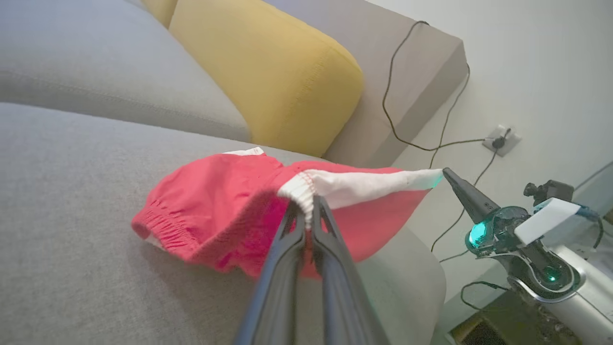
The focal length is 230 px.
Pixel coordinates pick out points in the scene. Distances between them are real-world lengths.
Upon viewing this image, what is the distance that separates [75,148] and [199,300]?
0.670ft

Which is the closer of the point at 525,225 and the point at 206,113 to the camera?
the point at 525,225

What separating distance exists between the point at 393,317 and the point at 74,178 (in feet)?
1.309

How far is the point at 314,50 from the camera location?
2.165 ft

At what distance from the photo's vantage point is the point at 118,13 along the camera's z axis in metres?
0.769

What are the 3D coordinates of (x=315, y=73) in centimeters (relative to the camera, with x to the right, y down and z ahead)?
(2.4, -31.0, 66.4)

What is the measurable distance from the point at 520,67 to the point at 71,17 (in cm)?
136.3

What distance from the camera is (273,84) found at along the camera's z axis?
71.3cm

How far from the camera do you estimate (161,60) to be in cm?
64.0

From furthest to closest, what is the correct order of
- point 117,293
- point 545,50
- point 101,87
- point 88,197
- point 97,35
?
point 545,50 → point 97,35 → point 101,87 → point 88,197 → point 117,293

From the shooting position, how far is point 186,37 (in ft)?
3.538

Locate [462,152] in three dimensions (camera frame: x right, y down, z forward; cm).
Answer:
(59.6, -11.5, 89.0)

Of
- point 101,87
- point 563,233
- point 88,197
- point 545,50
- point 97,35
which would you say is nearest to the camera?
point 88,197

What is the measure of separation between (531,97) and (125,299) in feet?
3.832

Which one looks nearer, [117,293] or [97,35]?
[117,293]

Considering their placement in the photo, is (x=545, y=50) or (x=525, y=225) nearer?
(x=525, y=225)

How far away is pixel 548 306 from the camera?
227 mm

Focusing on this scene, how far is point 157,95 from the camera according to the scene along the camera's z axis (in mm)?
498

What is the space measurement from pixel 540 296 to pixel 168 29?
1.684m

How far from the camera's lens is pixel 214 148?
388 mm

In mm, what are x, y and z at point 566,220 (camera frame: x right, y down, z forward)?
(250, 37, 214)

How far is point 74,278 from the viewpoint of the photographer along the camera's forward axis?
0.481ft

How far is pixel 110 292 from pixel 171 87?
52.5 centimetres
